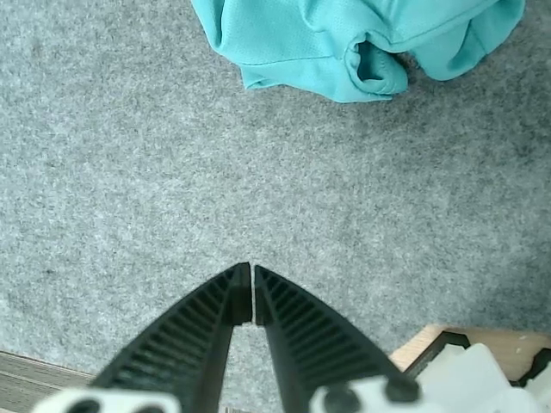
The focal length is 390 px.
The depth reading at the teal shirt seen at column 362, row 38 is 0.177m.
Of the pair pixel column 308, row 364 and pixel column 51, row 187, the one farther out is pixel column 51, row 187.
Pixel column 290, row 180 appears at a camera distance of 0.239m.
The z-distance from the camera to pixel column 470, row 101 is 0.210m.
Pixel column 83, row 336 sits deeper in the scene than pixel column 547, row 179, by 0.089m.
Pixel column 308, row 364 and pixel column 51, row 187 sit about 0.261m from each other.
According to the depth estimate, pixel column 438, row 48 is 0.189m from the camera.
